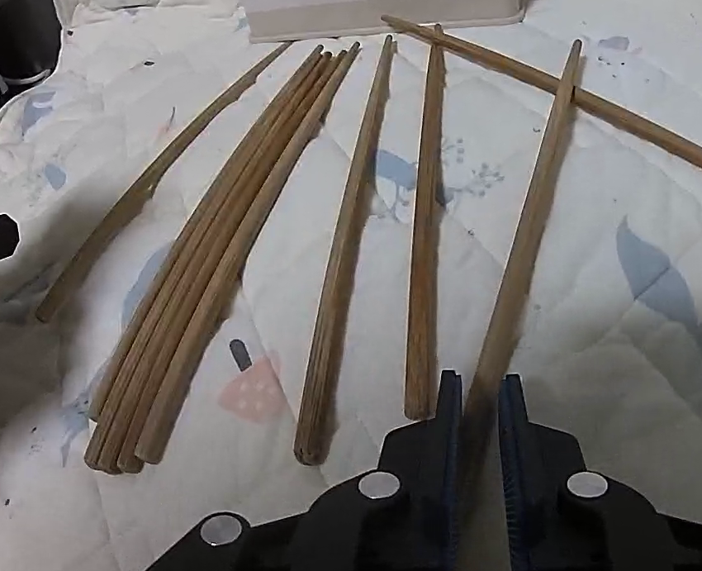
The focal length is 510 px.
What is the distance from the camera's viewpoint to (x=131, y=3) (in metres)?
0.410

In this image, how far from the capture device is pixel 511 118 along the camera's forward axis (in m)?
0.205

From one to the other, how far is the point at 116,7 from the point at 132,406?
43.7 centimetres

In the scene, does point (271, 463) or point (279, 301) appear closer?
point (271, 463)

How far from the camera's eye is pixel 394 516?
0.253ft

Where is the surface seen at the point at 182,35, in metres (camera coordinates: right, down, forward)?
(-0.159, -0.211, 0.395)

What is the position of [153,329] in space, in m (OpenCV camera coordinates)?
(-0.074, 0.016, 0.178)

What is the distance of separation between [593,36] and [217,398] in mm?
260

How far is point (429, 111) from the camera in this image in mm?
218

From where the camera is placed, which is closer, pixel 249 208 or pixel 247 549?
pixel 247 549

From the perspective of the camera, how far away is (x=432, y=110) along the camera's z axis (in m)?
0.217

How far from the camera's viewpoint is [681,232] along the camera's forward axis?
5.68 inches

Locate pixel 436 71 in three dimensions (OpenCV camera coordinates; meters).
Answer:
(0.040, -0.108, 0.239)

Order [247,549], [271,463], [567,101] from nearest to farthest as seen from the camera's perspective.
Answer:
[247,549] < [271,463] < [567,101]

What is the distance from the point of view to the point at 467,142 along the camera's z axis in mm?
201

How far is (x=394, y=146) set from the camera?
212mm

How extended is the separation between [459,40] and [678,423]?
0.221 m

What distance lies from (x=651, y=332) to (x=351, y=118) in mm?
168

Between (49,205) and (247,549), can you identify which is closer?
(247,549)

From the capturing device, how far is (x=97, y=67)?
40.7 cm

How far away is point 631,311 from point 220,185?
176 mm

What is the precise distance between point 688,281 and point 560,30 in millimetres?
187

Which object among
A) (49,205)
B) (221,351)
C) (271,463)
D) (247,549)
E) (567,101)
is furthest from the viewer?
(49,205)
